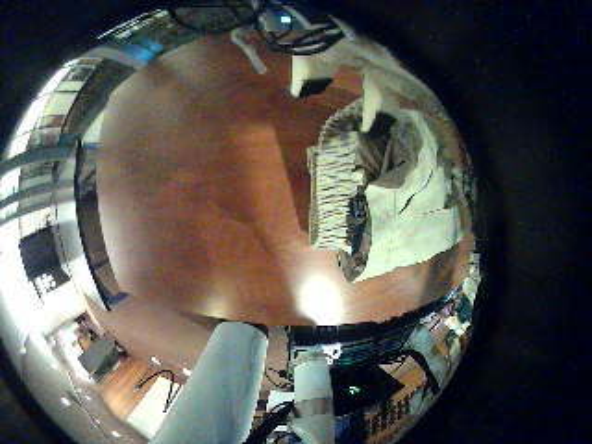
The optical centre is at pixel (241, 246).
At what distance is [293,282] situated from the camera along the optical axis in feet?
0.598

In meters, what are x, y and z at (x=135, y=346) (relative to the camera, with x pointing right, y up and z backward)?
(-2.620, -2.521, -2.399)

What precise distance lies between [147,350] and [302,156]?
12.672 ft

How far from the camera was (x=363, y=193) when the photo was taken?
0.089 m

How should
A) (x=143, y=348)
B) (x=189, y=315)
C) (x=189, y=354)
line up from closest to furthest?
1. (x=189, y=315)
2. (x=189, y=354)
3. (x=143, y=348)

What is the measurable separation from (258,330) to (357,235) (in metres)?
1.207

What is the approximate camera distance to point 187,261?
0.215 m

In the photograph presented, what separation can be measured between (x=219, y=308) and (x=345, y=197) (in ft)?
0.774

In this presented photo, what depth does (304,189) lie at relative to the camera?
0.482 ft

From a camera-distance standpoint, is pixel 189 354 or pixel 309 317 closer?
pixel 309 317

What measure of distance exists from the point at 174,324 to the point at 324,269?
75.06 inches

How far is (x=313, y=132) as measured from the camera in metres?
0.122

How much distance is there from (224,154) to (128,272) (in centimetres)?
33.1

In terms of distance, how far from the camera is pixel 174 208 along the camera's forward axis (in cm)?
19.4

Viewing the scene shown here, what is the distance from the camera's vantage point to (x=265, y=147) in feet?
0.467

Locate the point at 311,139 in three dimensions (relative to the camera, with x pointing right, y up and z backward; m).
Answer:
(0.084, 0.126, -0.126)

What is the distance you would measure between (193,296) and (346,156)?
28.2 cm

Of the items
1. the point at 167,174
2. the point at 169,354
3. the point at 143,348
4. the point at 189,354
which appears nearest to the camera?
the point at 167,174

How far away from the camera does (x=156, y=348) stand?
199.1 cm

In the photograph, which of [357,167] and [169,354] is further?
[169,354]

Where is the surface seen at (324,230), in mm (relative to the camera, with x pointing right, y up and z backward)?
(75, 14, -112)

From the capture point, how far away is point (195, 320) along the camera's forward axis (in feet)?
4.512

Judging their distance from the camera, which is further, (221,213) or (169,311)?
(169,311)
